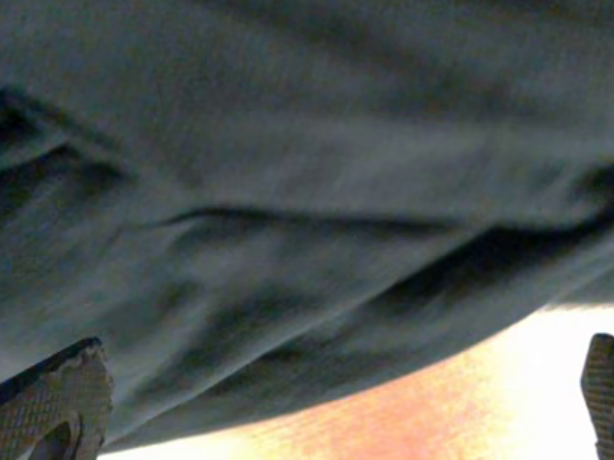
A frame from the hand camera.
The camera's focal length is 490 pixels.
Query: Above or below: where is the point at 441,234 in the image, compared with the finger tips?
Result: Above
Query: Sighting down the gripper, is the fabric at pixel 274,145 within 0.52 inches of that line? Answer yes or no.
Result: No
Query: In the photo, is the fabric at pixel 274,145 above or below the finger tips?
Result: Above
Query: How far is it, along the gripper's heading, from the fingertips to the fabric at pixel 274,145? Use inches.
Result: 3.5
